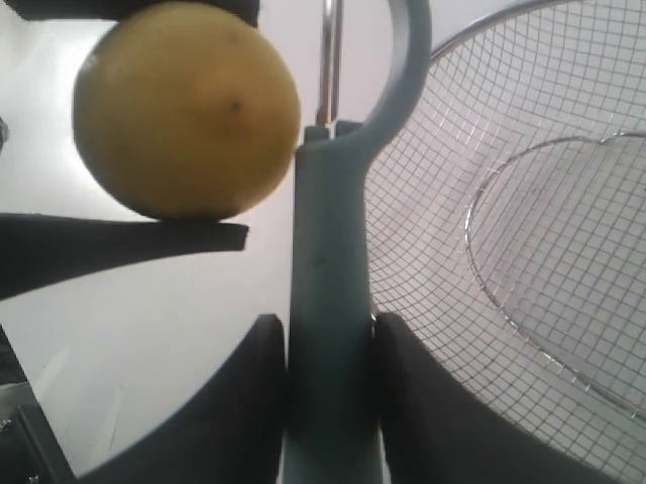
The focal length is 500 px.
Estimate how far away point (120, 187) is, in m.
0.120
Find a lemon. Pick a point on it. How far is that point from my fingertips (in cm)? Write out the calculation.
Where the fingertips would meet: at (328, 360), depth ≈ 12.0 cm
Lemon: at (187, 110), depth ≈ 11.2 cm
Ahead = object depth − fingertip depth = 11.2 − 12.0 = -0.8 cm
Right of the fingertips ≈ -3.2 cm
Down from the fingertips ≈ -5.8 cm
Straight-line distance = √(ahead² + right² + down²) = √((-0.8)² + (-3.2)² + (-5.8)²) = 6.7 cm
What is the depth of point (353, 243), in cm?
10.9
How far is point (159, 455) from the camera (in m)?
0.067
